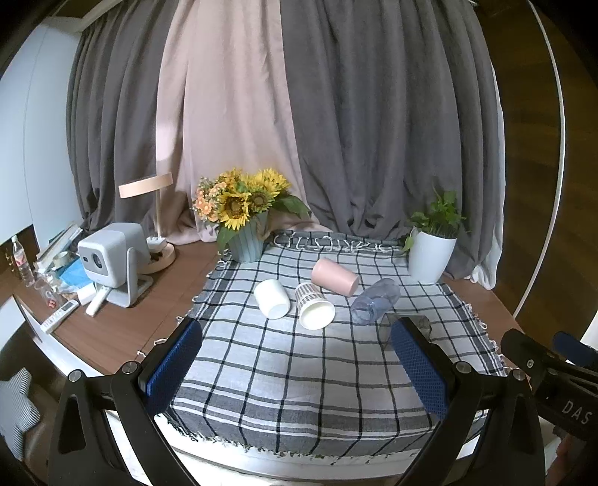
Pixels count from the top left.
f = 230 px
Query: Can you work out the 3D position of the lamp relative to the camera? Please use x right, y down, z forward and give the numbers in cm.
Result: (-43.8, -0.5, 66.6)
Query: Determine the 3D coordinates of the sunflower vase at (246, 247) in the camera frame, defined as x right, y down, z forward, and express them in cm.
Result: (-14.6, -1.8, 65.5)
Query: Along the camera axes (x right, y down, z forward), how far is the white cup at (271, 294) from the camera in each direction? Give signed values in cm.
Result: (-5.1, 8.2, 45.8)
